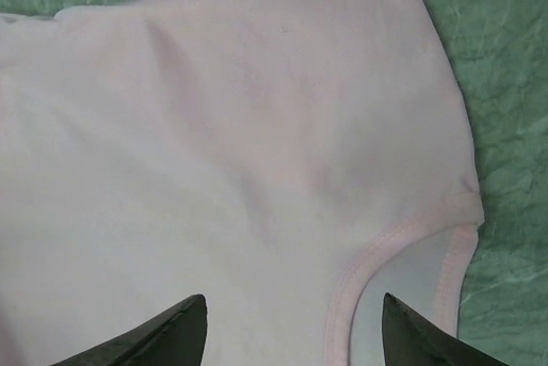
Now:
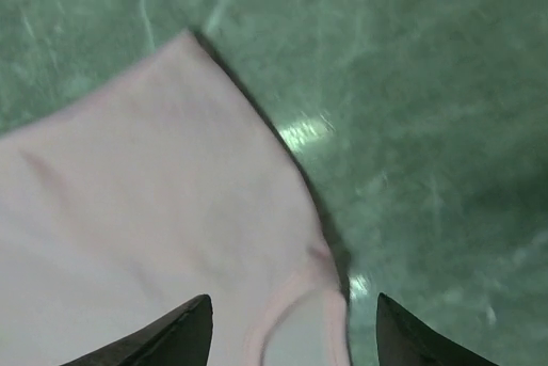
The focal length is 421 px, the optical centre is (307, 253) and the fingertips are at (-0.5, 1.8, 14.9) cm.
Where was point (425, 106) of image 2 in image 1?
out of view
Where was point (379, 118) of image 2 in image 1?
out of view
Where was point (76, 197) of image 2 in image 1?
[194, 89]
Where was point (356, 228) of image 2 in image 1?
[506, 169]
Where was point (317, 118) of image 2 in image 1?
[496, 45]
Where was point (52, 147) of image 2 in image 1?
[187, 21]
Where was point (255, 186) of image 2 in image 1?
[408, 106]
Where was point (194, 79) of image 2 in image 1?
out of view
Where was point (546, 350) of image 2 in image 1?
out of view
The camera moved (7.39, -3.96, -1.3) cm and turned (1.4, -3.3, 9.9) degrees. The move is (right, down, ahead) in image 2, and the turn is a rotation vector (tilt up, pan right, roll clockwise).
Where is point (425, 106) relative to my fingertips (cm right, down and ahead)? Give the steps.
In image 1: out of view, so can't triangulate
Depth by eye ≈ 18.2 cm
Right of the camera = (x - centre x) * depth / focal length = (425 - 307) * 18.2 / 421 = 5.1 cm
Down from the camera = (y - centre y) * depth / focal length = (106 - 253) * 18.2 / 421 = -6.4 cm
Offset = (right, down, depth) - fingertips = (5.1, -6.4, 18.2) - (-0.5, 1.8, 14.9) = (5.6, -8.2, 3.3) cm
Is that point where the fingertips would close? no
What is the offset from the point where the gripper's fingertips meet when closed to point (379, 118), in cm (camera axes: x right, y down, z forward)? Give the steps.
In image 1: out of view, so can't triangulate
Depth by eye ≈ 18.9 cm
Right of the camera = (x - centre x) * depth / focal length = (379 - 307) * 18.9 / 421 = 3.2 cm
Down from the camera = (y - centre y) * depth / focal length = (118 - 253) * 18.9 / 421 = -6.1 cm
Offset = (right, down, depth) - fingertips = (3.2, -6.1, 18.9) - (-0.5, 1.8, 14.9) = (3.7, -7.9, 4.0) cm
Is that point where the fingertips would close? no
